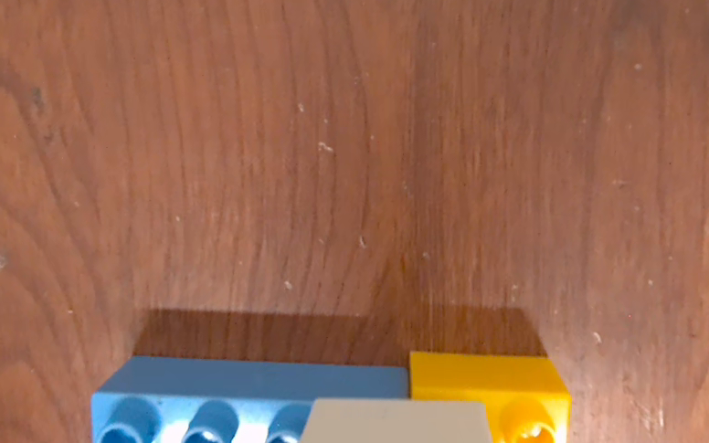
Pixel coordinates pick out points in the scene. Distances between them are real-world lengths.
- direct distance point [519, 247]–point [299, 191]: 0.05 metres
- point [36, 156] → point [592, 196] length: 0.12 metres
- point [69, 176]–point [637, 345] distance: 0.13 metres
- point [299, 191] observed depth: 0.13 metres
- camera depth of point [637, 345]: 0.13 metres
